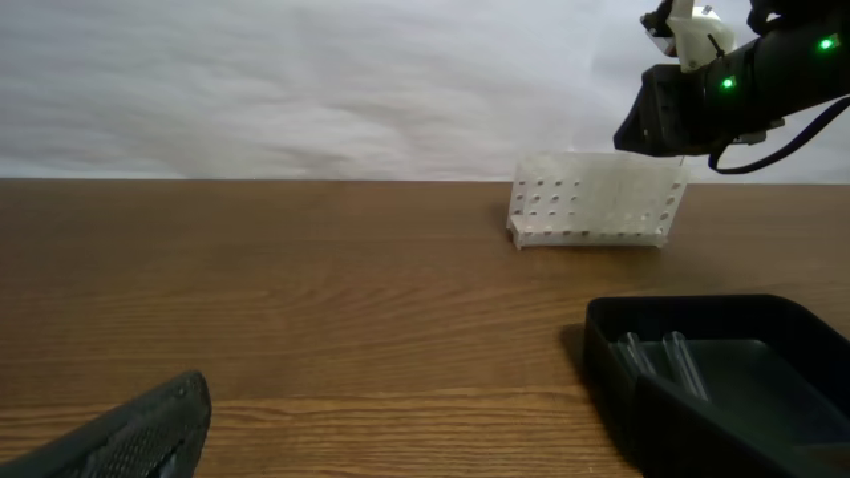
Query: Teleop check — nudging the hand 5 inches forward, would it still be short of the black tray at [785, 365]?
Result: yep
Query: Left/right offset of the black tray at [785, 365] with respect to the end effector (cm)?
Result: right by 28 centimetres
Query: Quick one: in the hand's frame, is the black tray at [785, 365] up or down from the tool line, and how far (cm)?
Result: down by 17 centimetres
